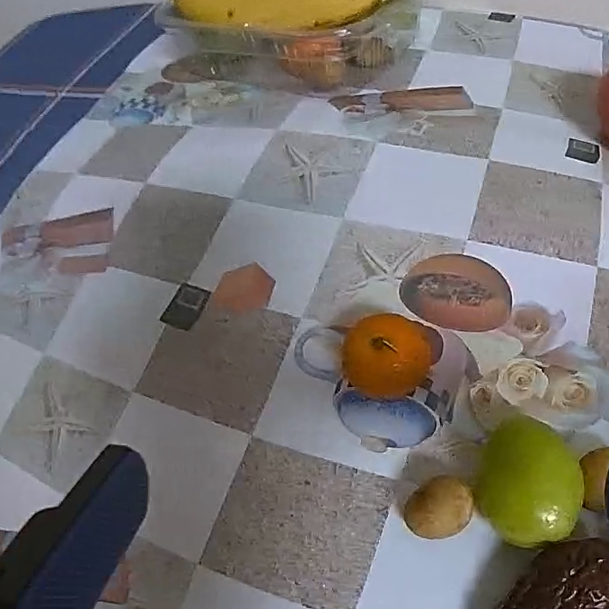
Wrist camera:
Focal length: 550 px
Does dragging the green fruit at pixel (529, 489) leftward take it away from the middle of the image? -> no
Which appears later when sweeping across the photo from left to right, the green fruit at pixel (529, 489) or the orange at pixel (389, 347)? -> the green fruit
